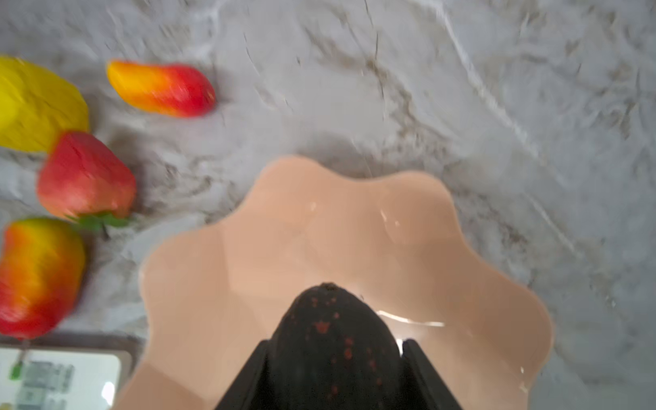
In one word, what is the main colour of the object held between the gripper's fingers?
Black
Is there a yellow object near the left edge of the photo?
Yes, a yellow object is visible near the left edge.
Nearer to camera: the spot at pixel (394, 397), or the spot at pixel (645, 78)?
The spot at pixel (394, 397).
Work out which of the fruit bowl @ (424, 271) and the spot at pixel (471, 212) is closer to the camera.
The fruit bowl @ (424, 271).
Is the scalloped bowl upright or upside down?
The scalloped bowl is upright, with its opening facing upwards.
